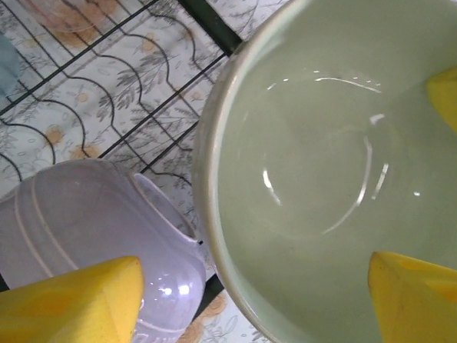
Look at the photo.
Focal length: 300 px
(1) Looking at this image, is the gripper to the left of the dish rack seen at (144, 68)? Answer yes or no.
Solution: No.
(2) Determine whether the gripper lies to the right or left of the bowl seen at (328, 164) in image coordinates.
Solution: Left.
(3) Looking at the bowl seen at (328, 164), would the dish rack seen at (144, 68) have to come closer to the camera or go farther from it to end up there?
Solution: Closer.
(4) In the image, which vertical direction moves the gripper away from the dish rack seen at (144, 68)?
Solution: Down.
